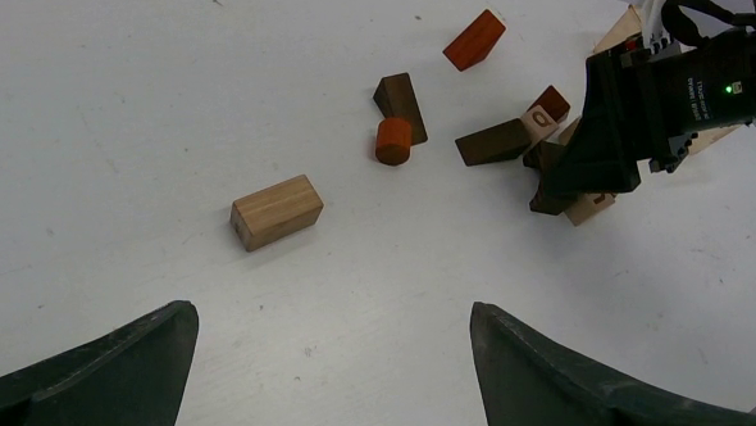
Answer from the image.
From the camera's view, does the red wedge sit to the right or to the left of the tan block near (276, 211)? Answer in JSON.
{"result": "right"}

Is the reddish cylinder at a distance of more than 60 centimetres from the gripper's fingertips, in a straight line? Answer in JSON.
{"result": false}

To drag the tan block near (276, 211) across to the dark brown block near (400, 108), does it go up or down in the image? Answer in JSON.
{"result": "up"}

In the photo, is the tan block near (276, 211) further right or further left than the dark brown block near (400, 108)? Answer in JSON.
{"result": "left"}

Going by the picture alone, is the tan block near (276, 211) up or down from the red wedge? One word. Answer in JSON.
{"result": "down"}

